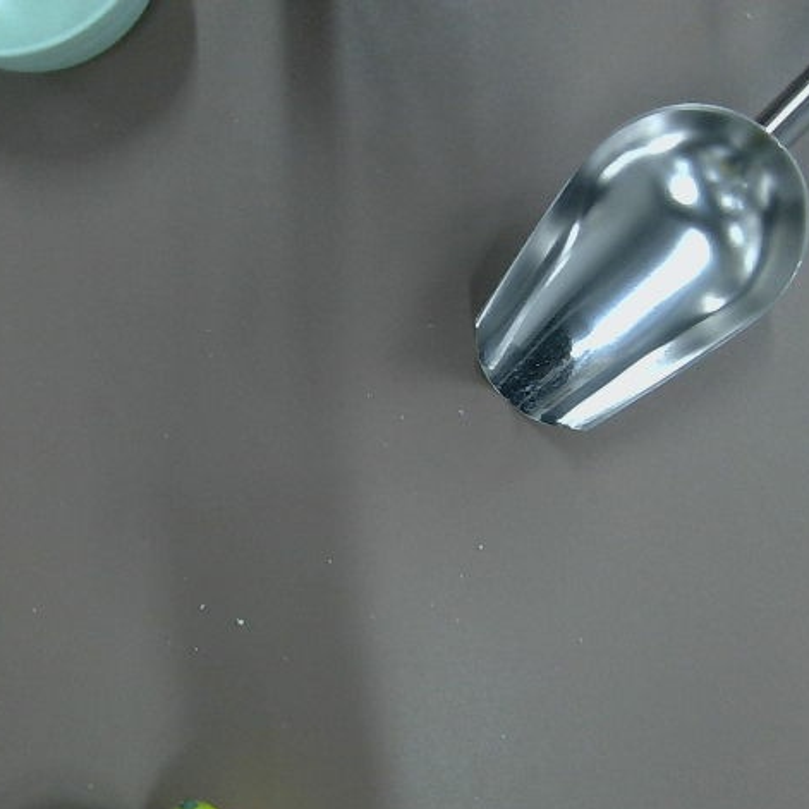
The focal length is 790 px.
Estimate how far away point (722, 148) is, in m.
0.329
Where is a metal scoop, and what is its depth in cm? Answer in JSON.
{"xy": [674, 239], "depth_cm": 34.1}
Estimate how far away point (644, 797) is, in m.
0.357
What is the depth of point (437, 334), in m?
0.371
